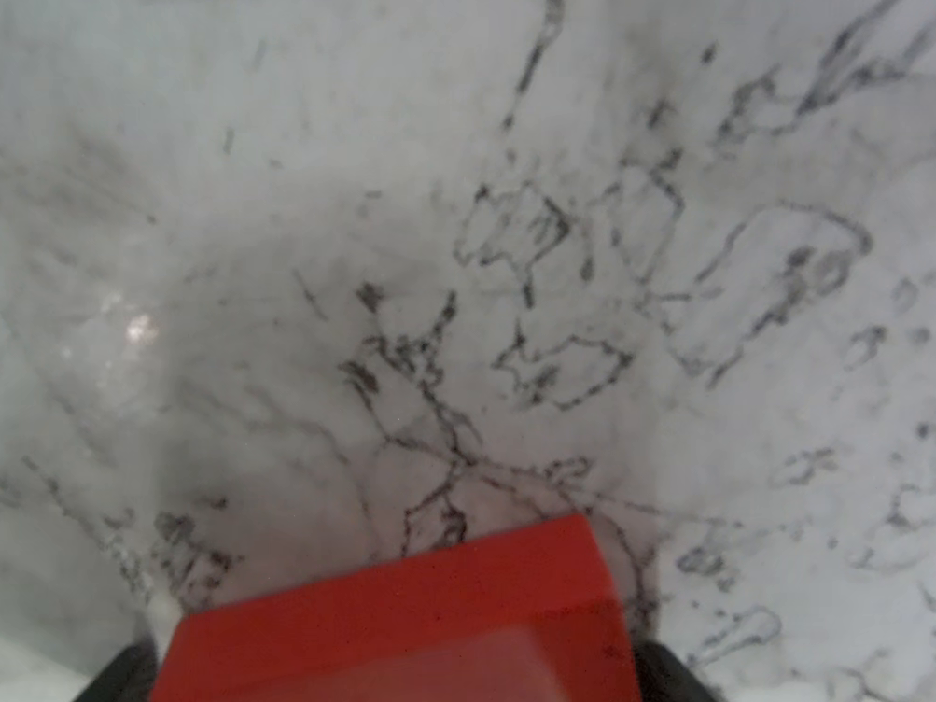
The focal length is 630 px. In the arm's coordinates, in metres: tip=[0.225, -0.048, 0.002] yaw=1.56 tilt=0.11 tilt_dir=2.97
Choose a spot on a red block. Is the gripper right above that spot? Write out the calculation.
Red block: at (495, 679)
Where the gripper would land: (381, 674)
Offset right in the image ≈ 0.014 m
Offset up in the image ≈ 0.016 m
Image right, in the arm's axes = (cos(yaw), sin(yaw)) = (cos(1.56), sin(1.56)) = (0.011, 1.000)
Image up, in the arm's axes = (-sin(yaw), cos(yaw)) = (-1.000, 0.011)
Move = offset right · image right + offset up · image up = 0.014 · (0.011, 1.000) + 0.016 · (-1.000, 0.011) = (-0.016, 0.014) m
Target = tip + move = (0.225, -0.048) + (-0.016, 0.014) = (0.209, -0.034) m
Distance to move = √((-0.016)² + 0.014²) = 0.021 m
Lined up (within 0.02 m)? 0.021 ≥ 0.02, so no
